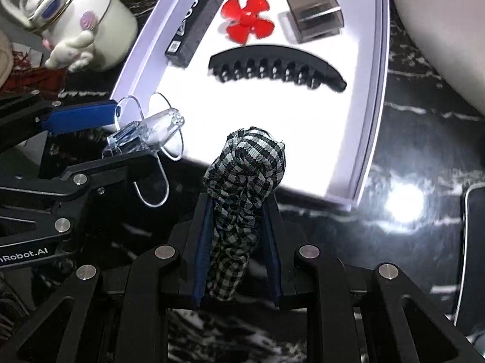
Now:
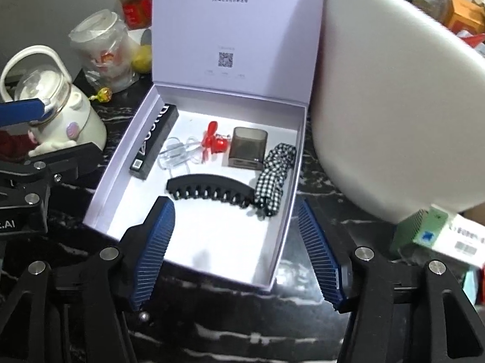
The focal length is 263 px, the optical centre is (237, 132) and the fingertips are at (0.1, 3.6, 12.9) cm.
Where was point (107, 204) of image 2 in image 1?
[136, 91]
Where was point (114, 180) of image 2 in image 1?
[144, 65]
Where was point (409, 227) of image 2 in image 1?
out of view
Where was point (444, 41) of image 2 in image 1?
out of view
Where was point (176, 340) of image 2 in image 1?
[219, 279]
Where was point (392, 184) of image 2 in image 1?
out of view
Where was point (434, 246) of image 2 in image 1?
out of view
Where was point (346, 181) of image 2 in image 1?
[447, 57]
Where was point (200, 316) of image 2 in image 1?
[253, 246]
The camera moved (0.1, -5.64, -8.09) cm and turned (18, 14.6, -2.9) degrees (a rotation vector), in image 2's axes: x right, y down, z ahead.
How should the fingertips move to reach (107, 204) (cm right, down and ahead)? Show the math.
Match in image 1: (136, 91)
Lens distortion: too large to triangulate
Estimated depth ≈ 29.7 cm
Right of the camera ≈ -16.6 cm
Down from the camera ≈ 9.2 cm
Offset = (right, down, depth) - fingertips = (-16.6, 9.2, 29.7) - (0.1, 3.6, 12.9) = (-16.7, 5.6, 16.8) cm
Between the fingers? no
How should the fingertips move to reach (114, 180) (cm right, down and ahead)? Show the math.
Match in image 1: (144, 65)
Lens distortion: too large to triangulate
Estimated depth ≈ 31.0 cm
Right of the camera ≈ -15.9 cm
Down from the camera ≈ 6.3 cm
Offset = (right, down, depth) - fingertips = (-15.9, 6.3, 31.0) - (0.1, 3.6, 12.9) = (-16.0, 2.7, 18.1) cm
Between the fingers? no
